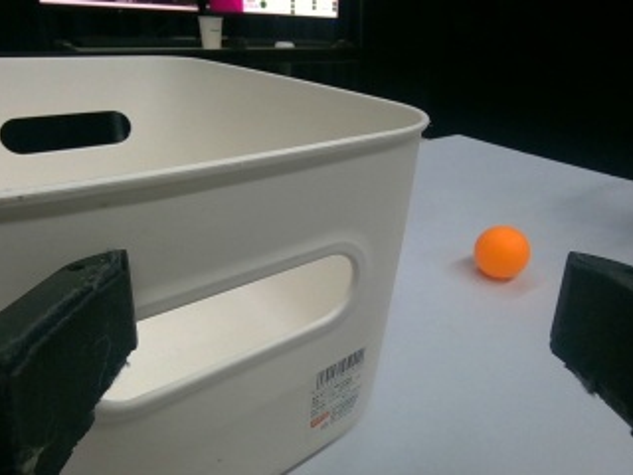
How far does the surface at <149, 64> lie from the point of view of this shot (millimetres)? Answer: 319
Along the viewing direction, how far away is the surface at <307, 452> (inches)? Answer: 7.6
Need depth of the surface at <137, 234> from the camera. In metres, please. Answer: 0.098
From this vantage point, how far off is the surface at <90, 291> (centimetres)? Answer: 6.8
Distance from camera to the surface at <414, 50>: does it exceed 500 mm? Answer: yep
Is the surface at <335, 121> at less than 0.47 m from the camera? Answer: yep
